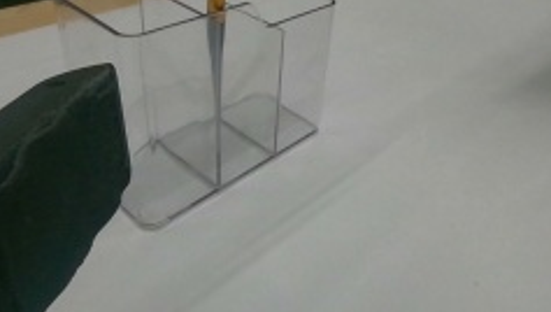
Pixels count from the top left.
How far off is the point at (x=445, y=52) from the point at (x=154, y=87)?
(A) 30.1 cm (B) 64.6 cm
A
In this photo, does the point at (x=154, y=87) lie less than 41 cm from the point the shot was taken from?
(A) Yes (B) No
A
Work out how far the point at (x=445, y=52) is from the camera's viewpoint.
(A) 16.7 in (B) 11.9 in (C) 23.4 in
A
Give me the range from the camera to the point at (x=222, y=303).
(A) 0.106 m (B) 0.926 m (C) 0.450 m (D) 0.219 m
D
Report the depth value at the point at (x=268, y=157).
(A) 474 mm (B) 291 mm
B
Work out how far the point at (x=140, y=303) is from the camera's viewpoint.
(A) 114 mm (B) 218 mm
B
